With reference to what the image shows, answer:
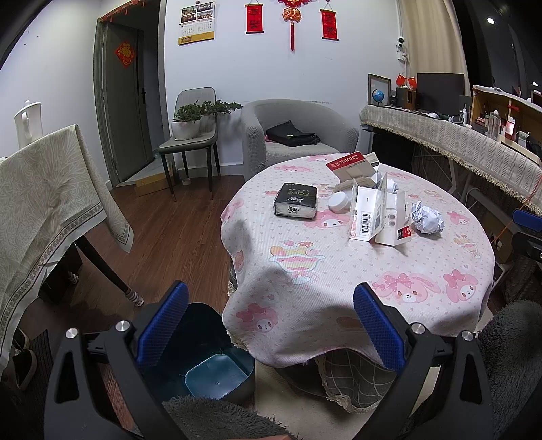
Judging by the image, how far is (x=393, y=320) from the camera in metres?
0.07

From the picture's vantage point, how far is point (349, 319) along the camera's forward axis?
0.571 ft

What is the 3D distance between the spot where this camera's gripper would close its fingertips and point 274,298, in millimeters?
101

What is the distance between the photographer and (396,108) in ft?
3.58

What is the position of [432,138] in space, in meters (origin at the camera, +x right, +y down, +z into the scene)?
(0.896, -0.474, 0.814)

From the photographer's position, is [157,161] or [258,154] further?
[157,161]

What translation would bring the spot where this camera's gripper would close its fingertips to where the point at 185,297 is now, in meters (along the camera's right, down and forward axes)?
(-0.046, 0.005, -0.028)

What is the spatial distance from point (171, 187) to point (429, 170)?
6.748 ft

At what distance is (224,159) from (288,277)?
5.715 ft

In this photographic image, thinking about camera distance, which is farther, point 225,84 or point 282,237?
point 225,84

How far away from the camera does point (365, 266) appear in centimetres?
20.1

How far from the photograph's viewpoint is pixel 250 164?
1151 mm

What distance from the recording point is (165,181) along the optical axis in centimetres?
164.7

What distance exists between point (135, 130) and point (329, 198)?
2.74 m

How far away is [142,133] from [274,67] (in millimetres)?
1930

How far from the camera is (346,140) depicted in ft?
3.73

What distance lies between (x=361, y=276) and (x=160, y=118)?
3.23 metres

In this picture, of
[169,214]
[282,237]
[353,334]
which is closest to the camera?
[353,334]

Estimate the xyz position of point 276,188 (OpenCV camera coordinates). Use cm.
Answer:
(1.1, -6.3, 36.0)

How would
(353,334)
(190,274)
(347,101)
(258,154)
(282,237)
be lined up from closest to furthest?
(353,334)
(282,237)
(190,274)
(258,154)
(347,101)

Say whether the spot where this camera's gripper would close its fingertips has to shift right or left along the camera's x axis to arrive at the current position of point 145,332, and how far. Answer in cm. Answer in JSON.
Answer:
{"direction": "left", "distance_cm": 4.8}

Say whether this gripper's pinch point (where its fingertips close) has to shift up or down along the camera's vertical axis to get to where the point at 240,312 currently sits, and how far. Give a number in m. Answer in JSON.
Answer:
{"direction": "down", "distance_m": 0.075}

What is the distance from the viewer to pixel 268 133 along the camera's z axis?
1.43 meters

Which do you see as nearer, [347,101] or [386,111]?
[386,111]

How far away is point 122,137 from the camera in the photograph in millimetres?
1821

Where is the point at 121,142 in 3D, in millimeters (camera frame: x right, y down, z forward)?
(-1718, -947, 1823)

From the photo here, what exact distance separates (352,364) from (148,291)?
844 mm
